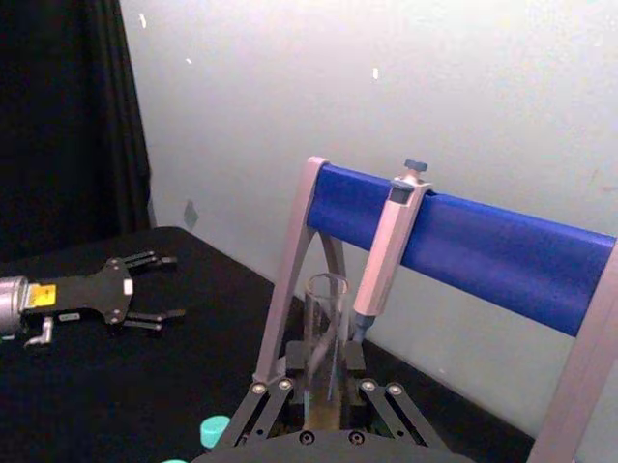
- point (186, 245) camera distance: 81.4 cm
- front-most of point (324, 178), point (35, 360): point (324, 178)
- point (513, 169) depth (from camera): 36.9 cm
- viewer distance to point (501, 281): 27.6 cm
